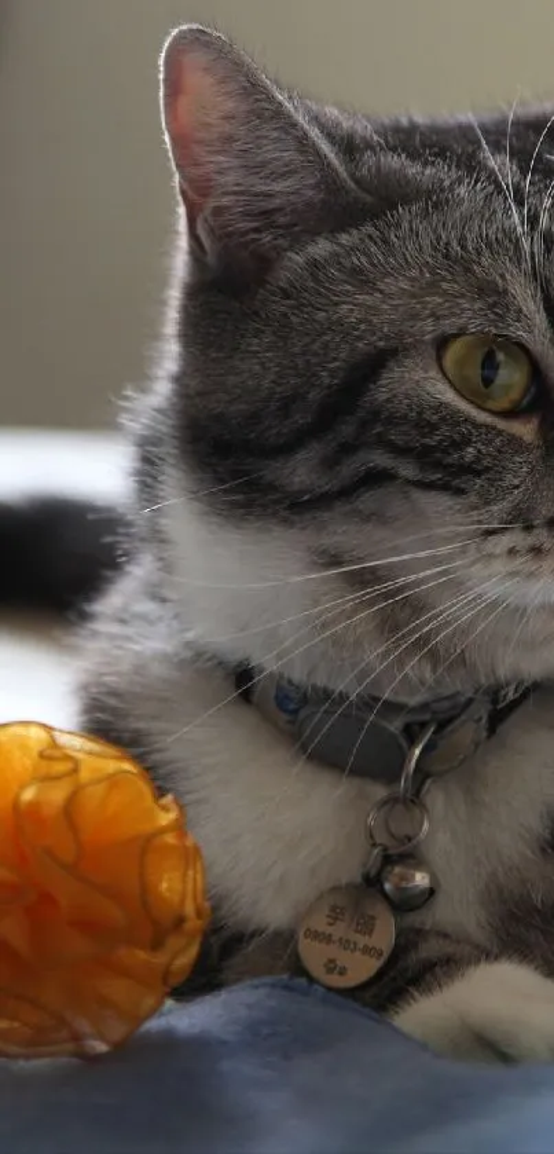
[request] More than 90 centimetres between the camera and the round metal tag seen at (345, 937)? (yes/no)
[reply] No
[request] Camera distance of the blue collar (centimetres)?
[reply] ~50.0 centimetres
[request] What's the z-distance of the spot at (477, 504) from the camera (centimetres)?
[reply] ~47.1 centimetres
[request] please estimate depth for the spot at (551, 548)
(Unit: centimetres)
[reply] ~46.5 centimetres
[request] Camera distance of the spot at (345, 211) (centimetres)?
[reply] ~49.9 centimetres
[request] For this image, determine the depth of the spot at (242, 959). (Unit: centimetres)
[reply] ~49.0 centimetres
[request] I want to know how far the round metal tag seen at (345, 937) is from the spot at (477, 504). (Unit: centimetres)
[reply] ~9.9 centimetres
